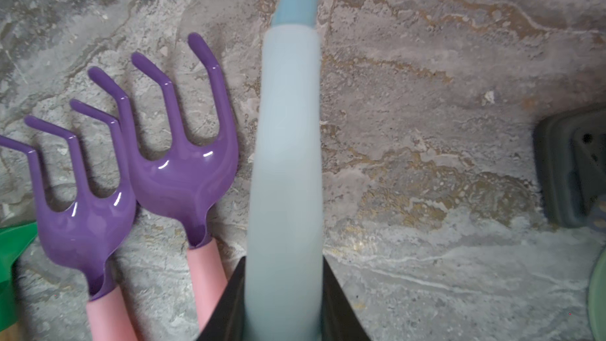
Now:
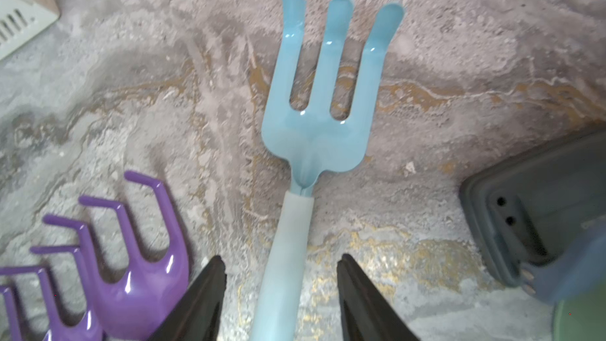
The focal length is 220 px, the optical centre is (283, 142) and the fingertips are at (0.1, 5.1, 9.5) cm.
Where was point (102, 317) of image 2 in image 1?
[137, 188]
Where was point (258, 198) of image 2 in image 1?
[321, 101]
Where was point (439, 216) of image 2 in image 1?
[507, 151]
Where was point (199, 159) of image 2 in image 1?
[262, 49]
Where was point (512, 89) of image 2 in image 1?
out of view
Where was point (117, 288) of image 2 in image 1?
[155, 163]
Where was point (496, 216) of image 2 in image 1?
[579, 152]
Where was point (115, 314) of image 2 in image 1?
[151, 189]
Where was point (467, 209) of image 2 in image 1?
[542, 146]
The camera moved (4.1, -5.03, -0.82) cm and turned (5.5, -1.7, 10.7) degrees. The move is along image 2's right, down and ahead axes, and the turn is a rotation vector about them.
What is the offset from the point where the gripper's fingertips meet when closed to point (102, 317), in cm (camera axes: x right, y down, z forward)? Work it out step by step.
In image 1: (137, 188)
Lens distortion: small, but non-square pixels can throw off triangulation
Depth by eye ~ 14.7 cm
Right of the camera ~ -12.1 cm
Down from the camera ~ 10.9 cm
Offset = (right, down, depth) - fingertips = (-12.1, 10.9, 14.7) - (0.1, 5.1, 9.5) = (-12.2, 5.8, 5.2) cm
Is that point where the fingertips would close? no
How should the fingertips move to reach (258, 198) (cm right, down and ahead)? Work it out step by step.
In image 1: (321, 101)
Lens distortion: small, but non-square pixels can throw off triangulation
Depth by eye ~ 14.8 cm
Right of the camera ~ -1.7 cm
Down from the camera ~ 3.5 cm
Offset = (right, down, depth) - fingertips = (-1.7, 3.5, 14.8) - (0.1, 5.1, 9.5) = (-1.8, -1.6, 5.3) cm
Is that point where the fingertips would close? no
